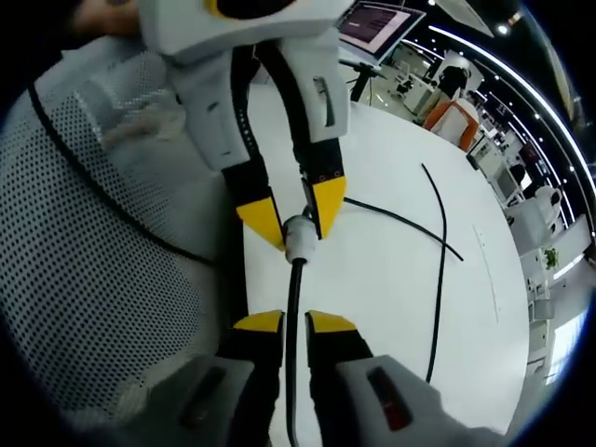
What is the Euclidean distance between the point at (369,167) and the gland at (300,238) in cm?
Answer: 28.3 cm
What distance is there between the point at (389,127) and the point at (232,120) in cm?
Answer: 56.0 cm
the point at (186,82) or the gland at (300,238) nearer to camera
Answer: the point at (186,82)
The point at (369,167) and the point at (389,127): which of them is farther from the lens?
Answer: the point at (389,127)
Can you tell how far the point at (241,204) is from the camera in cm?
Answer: 10.3 cm
